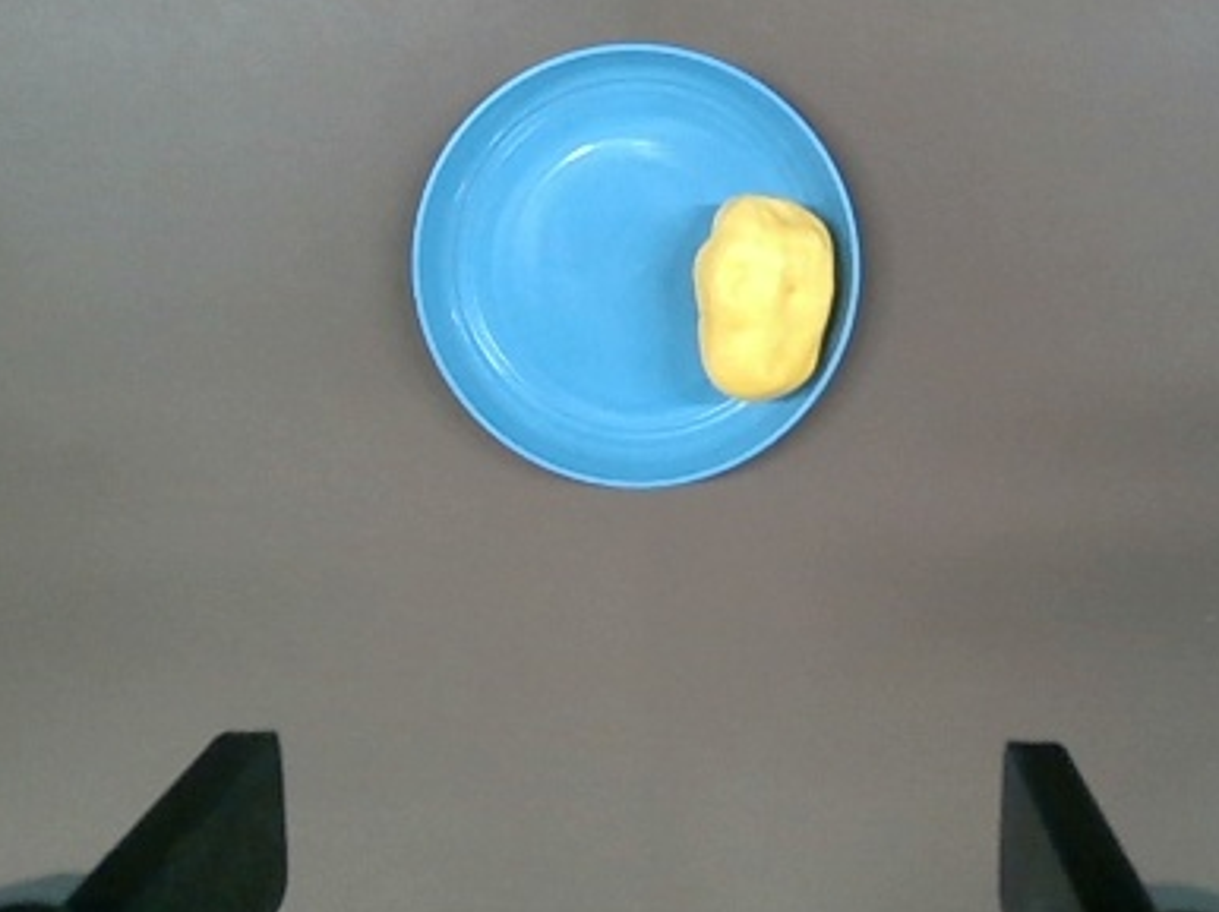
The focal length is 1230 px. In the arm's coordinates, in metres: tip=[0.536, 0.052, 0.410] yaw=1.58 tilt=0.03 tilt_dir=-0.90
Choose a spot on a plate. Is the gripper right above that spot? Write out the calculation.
Plate: pixel (576, 194)
Spot straight below the gripper: (718, 350)
Error right in the picture ≈ -0.064 m
Error up in the picture ≈ 0.067 m
Picture right, in the arm's axes = (cos(yaw), sin(yaw)) = (cos(1.58), sin(1.58)) = (-0.009, 1.000)
Picture up, in the arm's axes = (-sin(yaw), cos(yaw)) = (-1.000, -0.009)
Move = error right × picture right + error up × picture up = -0.064 × (-0.009, 1.000) + 0.067 × (-1.000, -0.009) = (-0.066, -0.065) m
Goal = tip + move = (0.536, 0.052) + (-0.066, -0.065) = (0.470, -0.013) m
Distance to move = √((-0.066)² + (-0.065)²) = 0.093 m
Lined up (within 0.02 m)? 0.093 ≥ 0.02, so no
